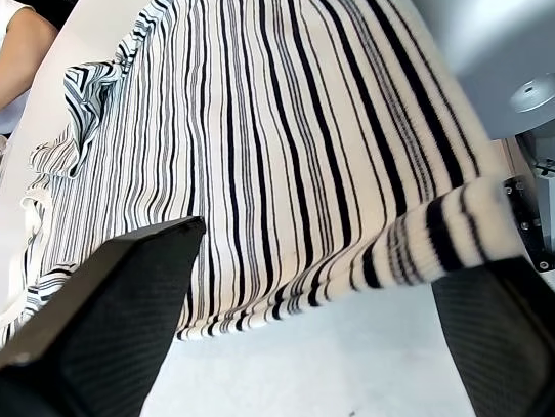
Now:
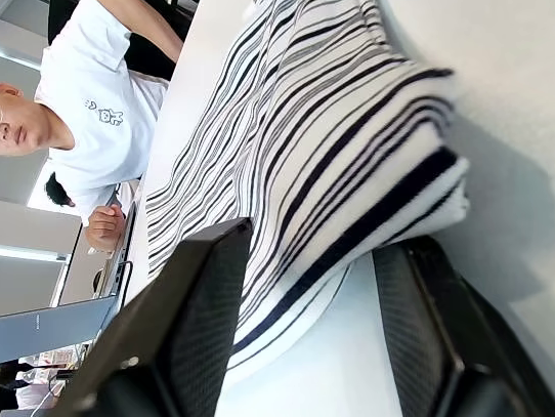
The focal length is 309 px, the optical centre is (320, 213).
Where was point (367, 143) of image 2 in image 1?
moved
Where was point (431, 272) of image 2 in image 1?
on the gripper
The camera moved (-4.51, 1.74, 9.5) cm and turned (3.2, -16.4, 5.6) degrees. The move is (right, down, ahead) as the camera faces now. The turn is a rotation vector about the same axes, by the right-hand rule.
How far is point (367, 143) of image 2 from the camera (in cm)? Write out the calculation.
In image 1: it moved, so can't triangulate
Estimated depth ≈ 8.1 cm
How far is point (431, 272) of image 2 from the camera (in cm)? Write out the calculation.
In image 1: it moves with the camera, so can't triangulate
Estimated depth ≈ 6.5 cm
